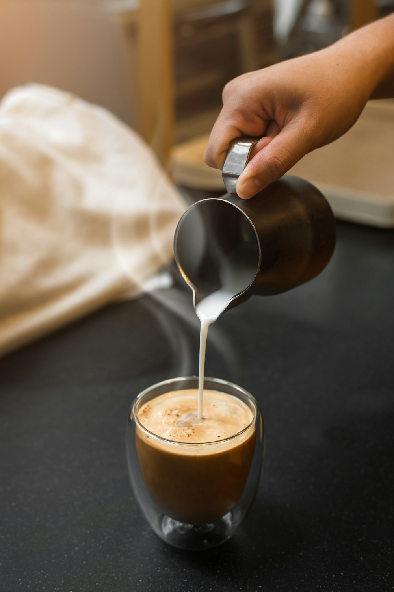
1. Estimate the camera's range to the stainless steel milk pitcher seen at (255,234).
601 mm
2. Relative to the glass cup rim seen at (186,378), how far back does the point at (330,388) sit?
138 mm
3. What distance separates the double-walled glass cup seen at (195,472) from the stainless steel milk pitcher seen at (255,234)?
158 mm
